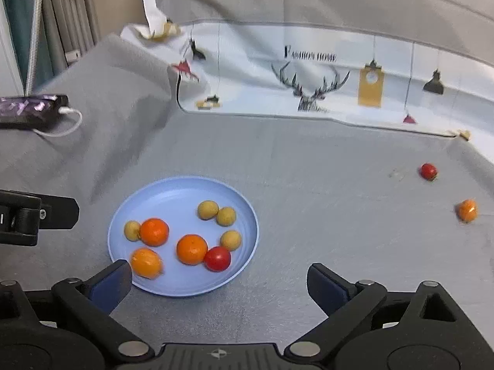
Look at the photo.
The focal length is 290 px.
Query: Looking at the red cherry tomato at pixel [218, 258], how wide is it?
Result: Somewhere near 3.2cm.
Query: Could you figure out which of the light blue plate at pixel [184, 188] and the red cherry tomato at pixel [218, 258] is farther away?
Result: My answer is the light blue plate.
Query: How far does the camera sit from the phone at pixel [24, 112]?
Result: The camera is 33.7cm from the phone at pixel [24, 112].
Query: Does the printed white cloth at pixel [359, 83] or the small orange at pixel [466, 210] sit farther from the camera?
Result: The printed white cloth, it's more distant.
